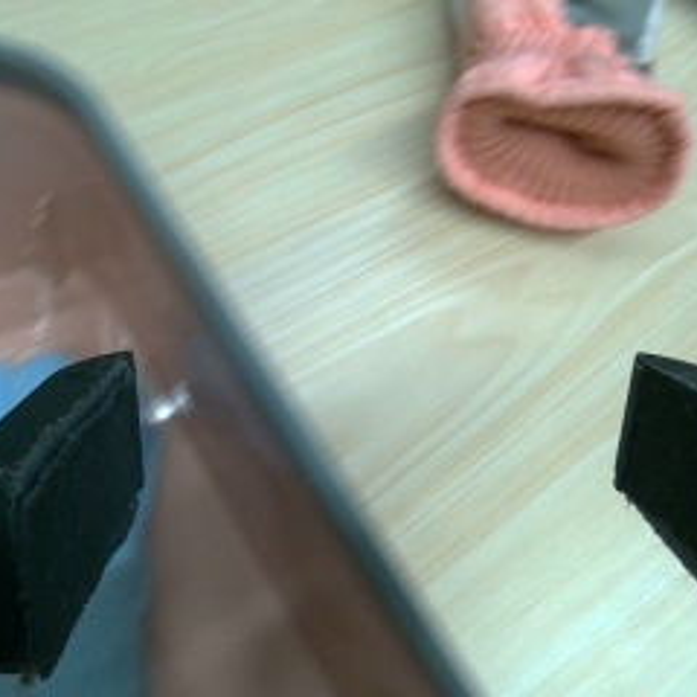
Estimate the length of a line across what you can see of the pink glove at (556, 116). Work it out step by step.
True size ≈ 8.8 cm
Opposite edges: (453, 91), (687, 148)
Apparent size = sqrt((687 - 453)^2 + (148 - 91)^2) = 241 px
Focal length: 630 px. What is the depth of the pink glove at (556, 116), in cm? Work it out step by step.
Distance = focal length * true size / apparent size = 630 * 8.8 / 241 = 23.0 cm
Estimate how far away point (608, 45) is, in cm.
24.4
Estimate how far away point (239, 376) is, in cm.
12.7
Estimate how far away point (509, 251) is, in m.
0.256
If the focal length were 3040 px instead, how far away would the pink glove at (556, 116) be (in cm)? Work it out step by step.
Distance = focal length * true size / apparent size = 3040 * 8.8 / 241 = 111.0 cm
